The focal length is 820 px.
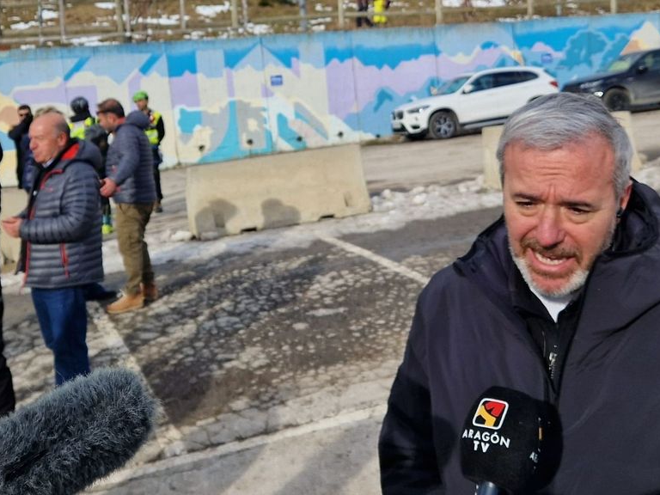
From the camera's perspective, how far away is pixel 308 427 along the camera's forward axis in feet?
15.8

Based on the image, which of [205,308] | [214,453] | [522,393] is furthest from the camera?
[205,308]

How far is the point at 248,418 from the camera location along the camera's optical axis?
16.5 ft

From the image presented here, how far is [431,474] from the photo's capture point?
2115 millimetres

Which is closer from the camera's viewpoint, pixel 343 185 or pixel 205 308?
pixel 205 308

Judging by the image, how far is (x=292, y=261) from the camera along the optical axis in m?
8.72

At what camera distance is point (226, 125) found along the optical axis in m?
21.8

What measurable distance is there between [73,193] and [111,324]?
231 cm

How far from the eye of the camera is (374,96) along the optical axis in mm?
23061

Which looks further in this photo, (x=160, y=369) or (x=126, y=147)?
(x=126, y=147)

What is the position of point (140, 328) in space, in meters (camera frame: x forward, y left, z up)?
(6.96, 1.58, -0.68)

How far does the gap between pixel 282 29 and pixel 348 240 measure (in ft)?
76.8

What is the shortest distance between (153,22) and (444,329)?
3097cm

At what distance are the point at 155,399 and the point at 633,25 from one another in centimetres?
2703

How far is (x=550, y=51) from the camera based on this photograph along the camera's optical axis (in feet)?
82.0

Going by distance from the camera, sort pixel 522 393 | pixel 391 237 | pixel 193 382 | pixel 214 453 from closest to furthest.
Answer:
pixel 522 393 → pixel 214 453 → pixel 193 382 → pixel 391 237

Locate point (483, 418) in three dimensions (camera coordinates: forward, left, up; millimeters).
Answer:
(1558, -293, -327)

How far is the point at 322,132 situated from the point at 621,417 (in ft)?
69.7

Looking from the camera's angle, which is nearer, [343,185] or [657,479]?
[657,479]

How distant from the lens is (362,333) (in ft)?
20.7

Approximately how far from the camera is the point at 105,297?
21.8 feet

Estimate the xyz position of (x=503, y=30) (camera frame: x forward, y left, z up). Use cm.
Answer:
(2457, -522, 654)

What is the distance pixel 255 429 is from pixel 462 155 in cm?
1277
